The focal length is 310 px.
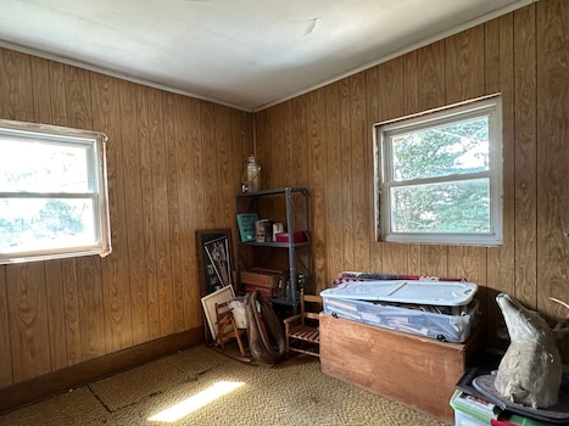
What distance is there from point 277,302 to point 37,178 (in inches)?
82.5

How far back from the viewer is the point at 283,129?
3083mm

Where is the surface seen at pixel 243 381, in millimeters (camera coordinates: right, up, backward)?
(-305, -1200, -2141)

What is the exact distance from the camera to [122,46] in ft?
6.53

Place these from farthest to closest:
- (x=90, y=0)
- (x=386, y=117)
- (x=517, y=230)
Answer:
(x=386, y=117) → (x=517, y=230) → (x=90, y=0)

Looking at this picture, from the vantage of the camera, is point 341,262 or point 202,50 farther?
point 341,262

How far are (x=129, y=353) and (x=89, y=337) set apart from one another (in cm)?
35

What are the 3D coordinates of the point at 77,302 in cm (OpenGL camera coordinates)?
(-147, -64, -202)

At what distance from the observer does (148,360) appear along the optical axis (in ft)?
7.82

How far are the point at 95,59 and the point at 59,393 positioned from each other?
233 cm

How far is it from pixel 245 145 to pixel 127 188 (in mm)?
1330

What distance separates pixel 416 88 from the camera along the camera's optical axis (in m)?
2.33

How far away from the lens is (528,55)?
1.95 m

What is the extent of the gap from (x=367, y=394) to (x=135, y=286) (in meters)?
1.83

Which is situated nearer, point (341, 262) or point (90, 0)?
point (90, 0)

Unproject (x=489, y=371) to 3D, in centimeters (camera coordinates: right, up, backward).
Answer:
(104, -83, -174)

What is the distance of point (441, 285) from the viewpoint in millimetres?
2111

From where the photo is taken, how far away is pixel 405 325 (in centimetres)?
194

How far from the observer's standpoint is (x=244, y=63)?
2381 millimetres

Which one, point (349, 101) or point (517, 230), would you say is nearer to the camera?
point (517, 230)

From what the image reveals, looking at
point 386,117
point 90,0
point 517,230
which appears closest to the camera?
point 90,0

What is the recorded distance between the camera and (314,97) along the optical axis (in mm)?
2852

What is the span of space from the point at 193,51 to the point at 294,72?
83 centimetres
